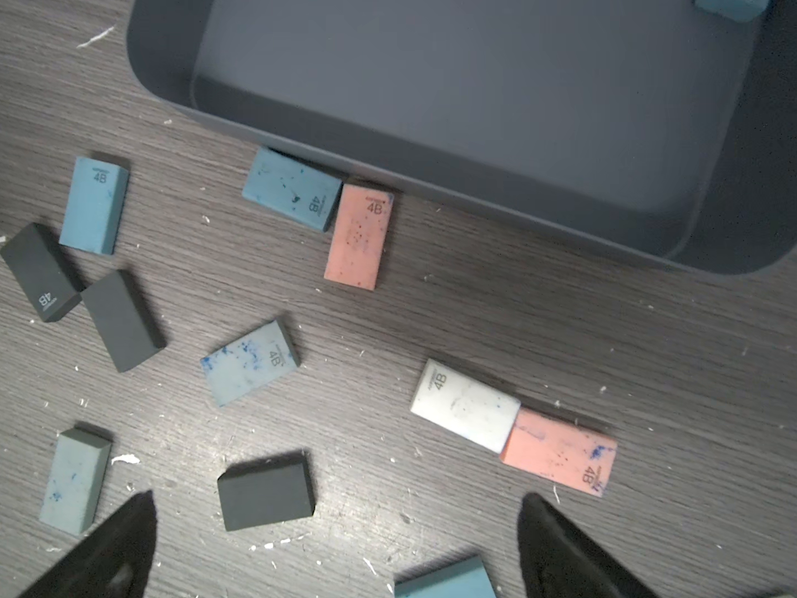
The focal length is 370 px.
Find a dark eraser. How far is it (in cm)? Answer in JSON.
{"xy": [264, 496], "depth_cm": 18.1}
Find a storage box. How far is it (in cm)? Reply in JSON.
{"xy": [464, 76], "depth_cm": 18.0}
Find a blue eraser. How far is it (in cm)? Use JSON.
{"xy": [447, 595], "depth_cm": 17.2}
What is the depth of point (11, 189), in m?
0.213
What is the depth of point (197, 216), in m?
0.198
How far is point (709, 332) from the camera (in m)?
0.168
